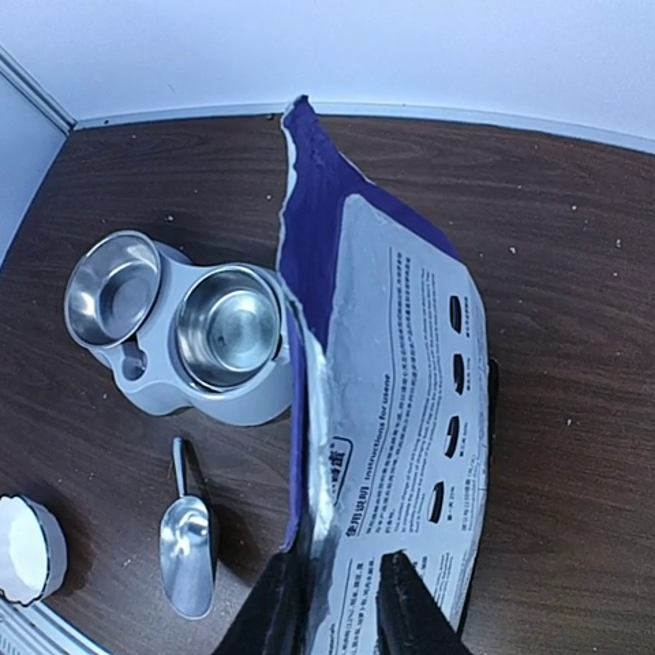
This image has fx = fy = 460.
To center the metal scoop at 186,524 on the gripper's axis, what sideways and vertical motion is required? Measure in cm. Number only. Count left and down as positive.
(13, 23)
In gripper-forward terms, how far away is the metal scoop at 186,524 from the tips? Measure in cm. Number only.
21
